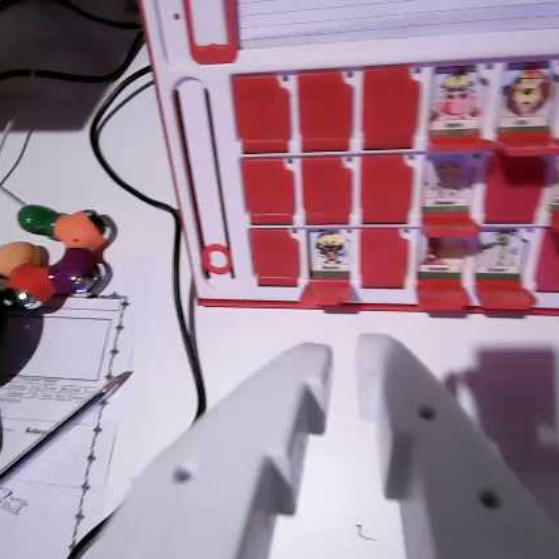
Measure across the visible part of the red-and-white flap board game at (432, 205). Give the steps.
True size ≈ 13.6 cm
Edge pixels: (429, 311), (438, 35)
Size in pixels = sqrt((438 - 429)^2 + (311 - 35)^2) = 276 px
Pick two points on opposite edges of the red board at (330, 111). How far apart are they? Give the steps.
True size ≈ 2.5 cm
Edge pixels: (299, 111), (351, 111)
Size in pixels = 351 - 299 = 52 px
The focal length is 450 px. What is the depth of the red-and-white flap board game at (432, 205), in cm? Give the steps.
Depth = focal length * true size / size in pixels = 450 * 13.6 / 276 = 22.2 cm
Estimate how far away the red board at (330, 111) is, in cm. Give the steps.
Depth = focal length * true size / size in pixels = 450 * 2.5 / 52 = 21.6 cm
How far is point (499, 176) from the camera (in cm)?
22.8
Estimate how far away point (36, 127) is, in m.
0.365
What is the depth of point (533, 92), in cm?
20.9
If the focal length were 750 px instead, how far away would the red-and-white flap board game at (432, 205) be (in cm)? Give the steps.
Depth = focal length * true size / size in pixels = 750 * 13.6 / 276 = 37.0 cm
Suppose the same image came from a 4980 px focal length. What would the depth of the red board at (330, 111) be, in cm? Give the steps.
Depth = focal length * true size / size in pixels = 4980 * 2.5 / 52 = 239.4 cm
